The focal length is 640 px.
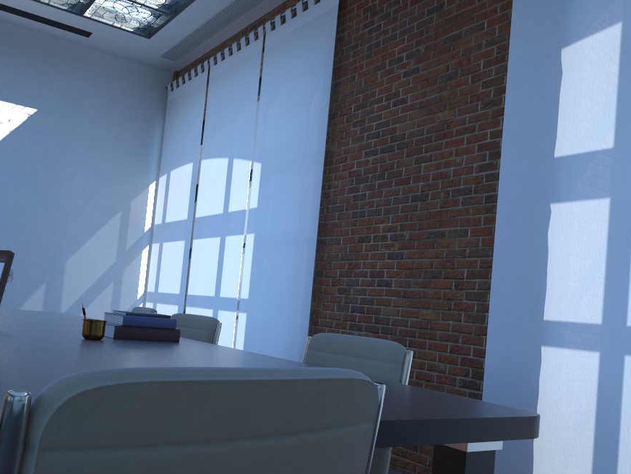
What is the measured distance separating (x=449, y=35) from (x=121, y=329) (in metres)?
2.98

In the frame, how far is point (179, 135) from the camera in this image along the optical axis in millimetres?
8006

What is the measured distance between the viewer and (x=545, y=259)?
339 centimetres

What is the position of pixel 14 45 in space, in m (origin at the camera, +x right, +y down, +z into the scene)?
(-3.49, -2.20, 7.60)

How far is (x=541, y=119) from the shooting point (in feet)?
11.7

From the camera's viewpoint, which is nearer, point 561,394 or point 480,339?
point 561,394

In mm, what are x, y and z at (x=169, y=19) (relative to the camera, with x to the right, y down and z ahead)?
(-1584, -2346, 7126)

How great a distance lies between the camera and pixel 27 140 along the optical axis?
7.63 meters

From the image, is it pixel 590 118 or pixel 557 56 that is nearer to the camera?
pixel 590 118

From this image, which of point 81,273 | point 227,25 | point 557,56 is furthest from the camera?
point 81,273

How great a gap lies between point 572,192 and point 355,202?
1943mm

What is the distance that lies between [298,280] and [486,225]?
193 centimetres

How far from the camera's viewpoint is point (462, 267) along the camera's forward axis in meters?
3.97

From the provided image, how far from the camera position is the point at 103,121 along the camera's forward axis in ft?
26.7

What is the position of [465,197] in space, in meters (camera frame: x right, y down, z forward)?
(0.94, -0.25, 4.04)

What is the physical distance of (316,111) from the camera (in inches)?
216

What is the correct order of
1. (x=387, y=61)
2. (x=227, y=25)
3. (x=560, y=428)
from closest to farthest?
(x=560, y=428), (x=387, y=61), (x=227, y=25)

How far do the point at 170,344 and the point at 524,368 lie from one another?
1.89 meters

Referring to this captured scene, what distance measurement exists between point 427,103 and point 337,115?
1.06 metres

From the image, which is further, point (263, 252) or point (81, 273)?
point (81, 273)

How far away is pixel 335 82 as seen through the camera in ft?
17.9

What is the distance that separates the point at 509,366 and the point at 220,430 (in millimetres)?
3050

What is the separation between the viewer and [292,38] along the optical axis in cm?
600
